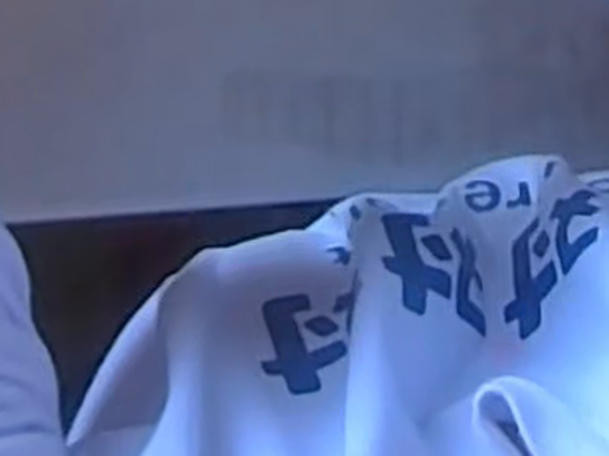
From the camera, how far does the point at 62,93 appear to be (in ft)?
1.292

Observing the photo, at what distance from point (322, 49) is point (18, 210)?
0.397 feet

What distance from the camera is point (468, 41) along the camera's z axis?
1.329ft

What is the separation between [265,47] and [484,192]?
0.105 meters

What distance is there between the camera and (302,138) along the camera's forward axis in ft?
1.341

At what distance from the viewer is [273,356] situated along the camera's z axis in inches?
12.07

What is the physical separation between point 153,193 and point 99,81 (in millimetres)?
45

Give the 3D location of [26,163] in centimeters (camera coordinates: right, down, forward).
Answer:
(-9.6, -2.3, 39.2)

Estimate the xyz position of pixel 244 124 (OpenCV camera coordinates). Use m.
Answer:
(-0.022, -0.039, 0.408)

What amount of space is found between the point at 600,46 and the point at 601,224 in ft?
0.419

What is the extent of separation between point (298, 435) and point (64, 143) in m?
0.174

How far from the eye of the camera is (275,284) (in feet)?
1.090

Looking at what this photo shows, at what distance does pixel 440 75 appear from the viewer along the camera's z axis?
40.7 centimetres

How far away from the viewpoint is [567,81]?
405 mm

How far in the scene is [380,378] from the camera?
0.266 metres

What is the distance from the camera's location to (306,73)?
406mm

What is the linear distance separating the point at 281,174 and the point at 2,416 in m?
0.199

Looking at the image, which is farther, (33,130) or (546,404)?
(33,130)

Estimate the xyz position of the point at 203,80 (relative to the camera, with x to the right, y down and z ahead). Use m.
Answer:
(-0.036, -0.054, 0.405)
